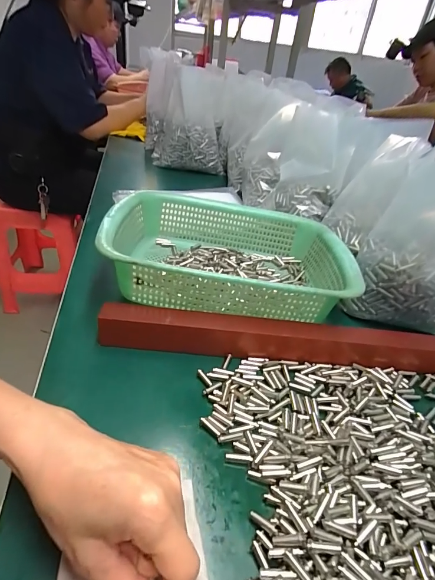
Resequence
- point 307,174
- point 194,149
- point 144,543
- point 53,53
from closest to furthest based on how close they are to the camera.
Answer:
point 144,543
point 307,174
point 194,149
point 53,53

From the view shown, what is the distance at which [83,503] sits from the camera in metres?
0.173

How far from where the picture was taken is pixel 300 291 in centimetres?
33.9

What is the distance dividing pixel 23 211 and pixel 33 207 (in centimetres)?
4.8

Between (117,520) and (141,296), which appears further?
(141,296)

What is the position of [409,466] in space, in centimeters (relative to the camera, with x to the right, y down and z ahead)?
(15.2, 13.9, 26.4)

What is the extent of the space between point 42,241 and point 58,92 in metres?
0.820

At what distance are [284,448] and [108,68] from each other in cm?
240.5

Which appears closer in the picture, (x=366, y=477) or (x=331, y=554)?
(x=331, y=554)

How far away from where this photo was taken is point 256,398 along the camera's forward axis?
1.018 feet

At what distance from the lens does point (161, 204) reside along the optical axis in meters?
0.505

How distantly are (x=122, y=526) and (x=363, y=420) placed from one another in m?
0.220

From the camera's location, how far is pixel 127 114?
116.3cm

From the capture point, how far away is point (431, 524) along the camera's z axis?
0.236m

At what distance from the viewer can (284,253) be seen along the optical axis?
1.758 feet

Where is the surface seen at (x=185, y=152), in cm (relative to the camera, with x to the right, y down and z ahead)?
(-8.0, -34.1, 83.4)

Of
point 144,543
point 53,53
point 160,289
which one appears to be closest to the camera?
point 144,543

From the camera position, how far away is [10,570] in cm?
19.2

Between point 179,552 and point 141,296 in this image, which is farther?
point 141,296

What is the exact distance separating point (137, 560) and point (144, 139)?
1.091 metres

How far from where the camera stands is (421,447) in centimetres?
27.9

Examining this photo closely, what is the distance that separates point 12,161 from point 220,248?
3.114ft

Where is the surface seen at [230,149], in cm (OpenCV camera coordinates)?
(3.0, -33.6, 80.2)
